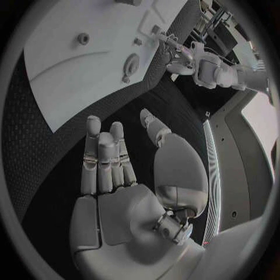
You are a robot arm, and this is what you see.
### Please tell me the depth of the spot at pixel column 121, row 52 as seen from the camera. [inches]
Around 5.3 in.

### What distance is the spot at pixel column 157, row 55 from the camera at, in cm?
29.2 cm from the camera.

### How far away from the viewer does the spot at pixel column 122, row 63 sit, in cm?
Estimated at 16.7 cm.

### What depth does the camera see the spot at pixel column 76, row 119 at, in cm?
Looks like 16.8 cm.

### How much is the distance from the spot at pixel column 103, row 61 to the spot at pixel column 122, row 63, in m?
~0.065 m

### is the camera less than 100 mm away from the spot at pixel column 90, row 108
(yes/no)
No.

